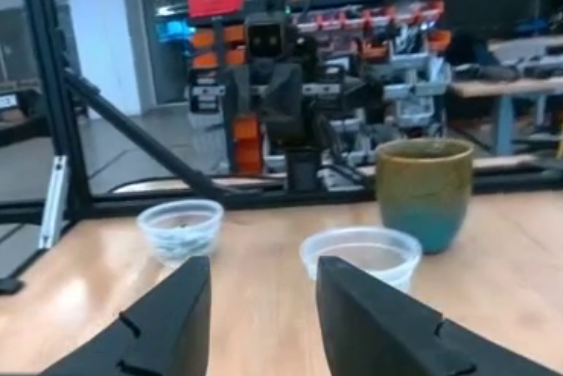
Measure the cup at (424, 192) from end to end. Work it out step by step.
Actual size ≈ 12.9 cm
Endpoints: (424, 139), (424, 251)
Size in the image = 251 - 139 = 112 px
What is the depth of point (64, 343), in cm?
45.6
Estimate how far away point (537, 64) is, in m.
2.164
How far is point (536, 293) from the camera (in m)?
0.440
